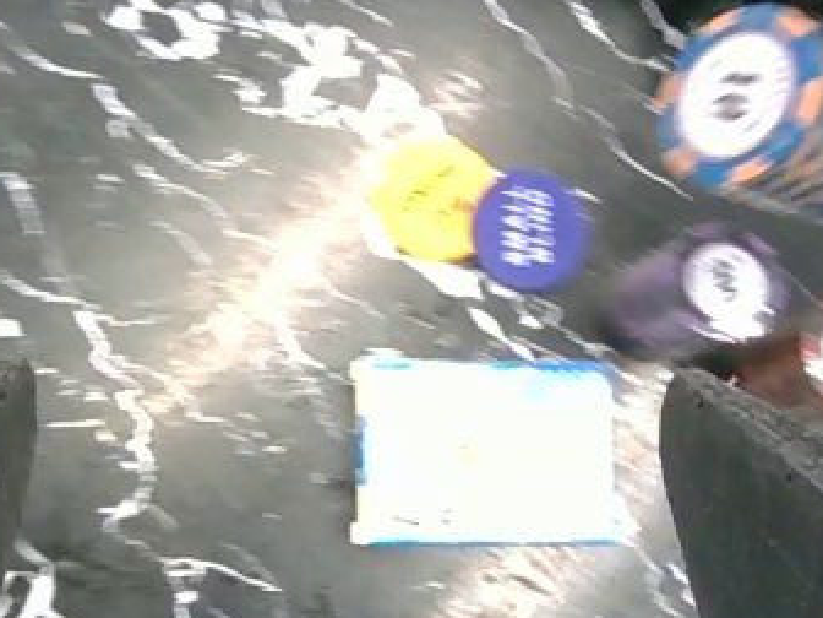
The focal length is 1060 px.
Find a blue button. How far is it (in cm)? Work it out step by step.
Pixel: (527, 217)
Endpoints: (531, 170), (531, 290)
Apparent size = 290 − 170 = 120 px
Real size ≈ 4.8 cm
Distance = focal length × real size / apparent size = 1060 × 4.8 / 120 = 42.4 cm
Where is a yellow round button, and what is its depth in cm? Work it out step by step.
Pixel: (442, 177)
Endpoints: (410, 255), (449, 139)
Apparent size = √((449 − 410)² + (255 − 139)²) = 122 px
Real size ≈ 4.9 cm
Distance = focal length × real size / apparent size = 1060 × 4.9 / 122 = 42.6 cm
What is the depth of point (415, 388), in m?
0.38
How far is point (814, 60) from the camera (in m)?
0.21
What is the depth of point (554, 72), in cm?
43.5
